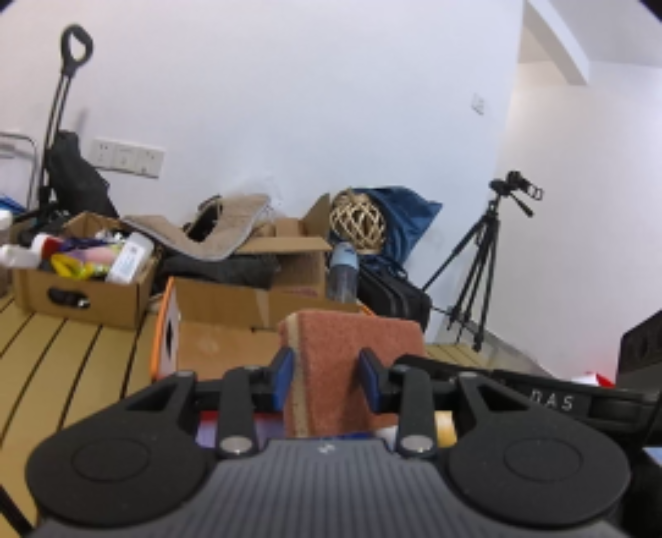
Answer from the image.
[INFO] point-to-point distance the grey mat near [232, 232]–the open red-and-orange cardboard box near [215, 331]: 24 centimeters
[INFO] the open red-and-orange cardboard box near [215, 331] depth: 44 centimeters
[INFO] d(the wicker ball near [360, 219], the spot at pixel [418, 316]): 35 centimeters
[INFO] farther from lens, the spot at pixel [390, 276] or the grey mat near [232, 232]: the spot at pixel [390, 276]
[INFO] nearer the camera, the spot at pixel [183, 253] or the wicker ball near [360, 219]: the spot at pixel [183, 253]
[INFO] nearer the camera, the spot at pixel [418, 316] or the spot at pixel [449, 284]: the spot at pixel [418, 316]
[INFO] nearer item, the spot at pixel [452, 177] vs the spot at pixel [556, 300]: the spot at pixel [452, 177]
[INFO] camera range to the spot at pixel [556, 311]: 175 centimeters
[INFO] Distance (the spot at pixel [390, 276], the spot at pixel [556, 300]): 165 centimeters
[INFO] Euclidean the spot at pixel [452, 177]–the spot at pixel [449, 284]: 51 centimeters
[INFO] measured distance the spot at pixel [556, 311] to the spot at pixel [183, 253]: 227 centimeters
